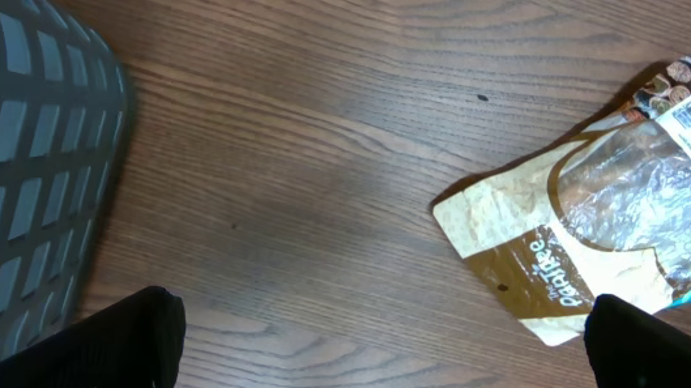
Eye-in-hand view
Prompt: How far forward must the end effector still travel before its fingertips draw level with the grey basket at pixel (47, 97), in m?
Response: It's 0.106 m.

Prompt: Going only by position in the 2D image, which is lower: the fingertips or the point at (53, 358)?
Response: In the 2D image, the point at (53, 358) appears lower than the fingertips.

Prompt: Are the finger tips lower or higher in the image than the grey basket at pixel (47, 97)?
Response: In the image, the finger tips appear lower than the grey basket at pixel (47, 97).

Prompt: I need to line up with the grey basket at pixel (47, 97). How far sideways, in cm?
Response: Estimate: 14.5 cm to the left.

